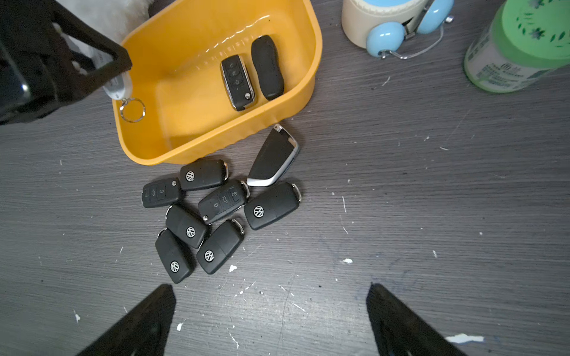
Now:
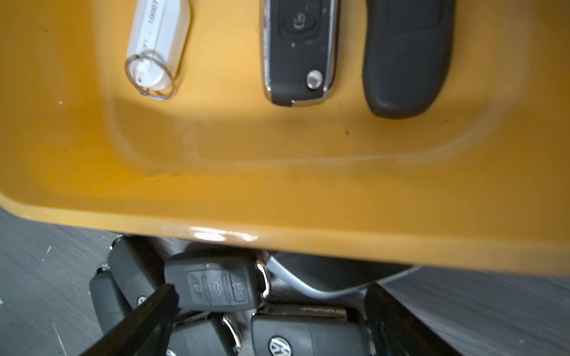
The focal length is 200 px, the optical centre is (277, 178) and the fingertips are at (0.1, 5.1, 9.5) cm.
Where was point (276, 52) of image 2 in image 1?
[232, 93]
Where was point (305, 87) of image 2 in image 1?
[245, 99]
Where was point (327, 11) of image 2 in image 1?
[244, 76]
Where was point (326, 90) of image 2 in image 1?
[252, 98]
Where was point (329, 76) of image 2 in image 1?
[252, 93]
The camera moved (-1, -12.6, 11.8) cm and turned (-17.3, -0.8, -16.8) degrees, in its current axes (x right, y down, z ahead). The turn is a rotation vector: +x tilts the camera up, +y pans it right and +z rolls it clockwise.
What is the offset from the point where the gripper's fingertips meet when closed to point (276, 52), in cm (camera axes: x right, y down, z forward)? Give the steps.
Same point in image 1: (232, 93)
Lens distortion: small, but non-square pixels can throw off triangulation
Estimated depth ≈ 8.4 cm
Right of the camera ≈ 0.0 cm
Down from the camera ≈ -5.0 cm
From the fingertips = (right, down, depth) - fingertips = (0.0, -5.0, 8.4) - (0.1, 5.1, 9.5) = (-0.1, -10.1, -1.1) cm
Between the fingers? no
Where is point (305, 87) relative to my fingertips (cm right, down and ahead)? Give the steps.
Same point in image 1: (245, 99)
Lens distortion: small, but non-square pixels can throw off triangulation
Estimated depth ≈ 8.4 cm
Right of the camera ≈ 1.2 cm
Down from the camera ≈ -3.6 cm
From the fingertips = (right, down, depth) - fingertips = (1.2, -3.6, 8.4) - (0.1, 5.1, 9.5) = (1.1, -8.7, -1.1) cm
Between the fingers? no
